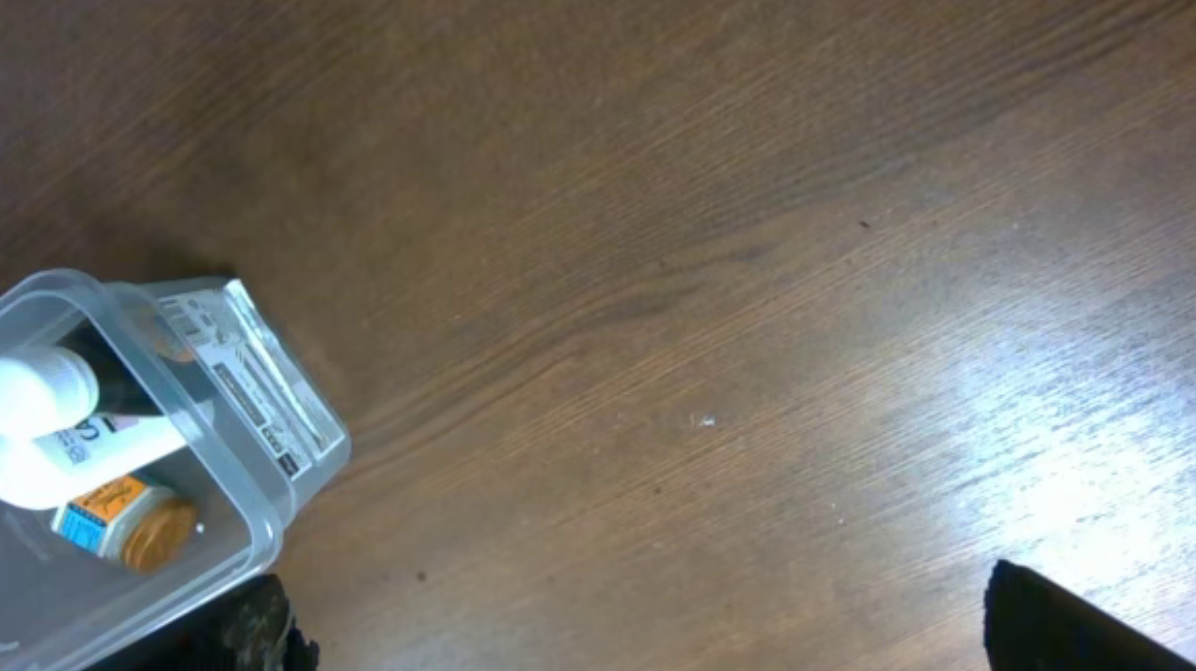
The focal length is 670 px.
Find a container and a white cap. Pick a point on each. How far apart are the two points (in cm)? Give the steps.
Container: at (54, 608), depth ≈ 39.1 cm
White cap: at (36, 382), depth ≈ 22.5 cm
Offset in the image plane ≈ 19.1 cm
Depth offset = 39.1 − 22.5 = 16.6 cm
Distance = √(offset in the image plane² + depth offset²) = √(19.1² + 16.6²) = 25.3 cm
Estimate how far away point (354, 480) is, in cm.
35.5
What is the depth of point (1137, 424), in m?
0.315
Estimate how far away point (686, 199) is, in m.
0.305
